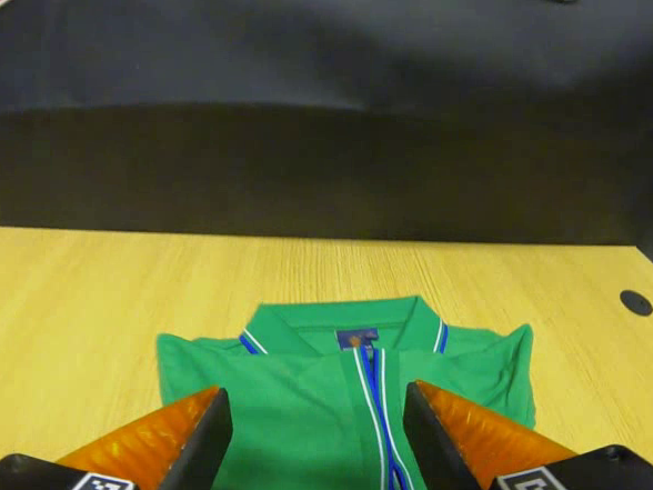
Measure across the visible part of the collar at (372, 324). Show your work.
Physical span ≈ 15.4 cm
Edges: (245, 327), (444, 323)
Apparent span = √((444 − 245)² + (327 − 323)²) = 199 px
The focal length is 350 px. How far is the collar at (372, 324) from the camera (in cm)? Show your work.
Distance from the camera = focal length × physical span ÷ apparent span = 350 × 15.4 ÷ 199 = 27.1 cm
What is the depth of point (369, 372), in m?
0.213
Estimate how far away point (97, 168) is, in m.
0.283
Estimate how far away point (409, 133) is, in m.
0.286
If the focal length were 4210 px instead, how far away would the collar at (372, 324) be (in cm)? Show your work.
Distance from the camera = focal length × physical span ÷ apparent span = 4210 × 15.4 ÷ 199 = 325.8 cm
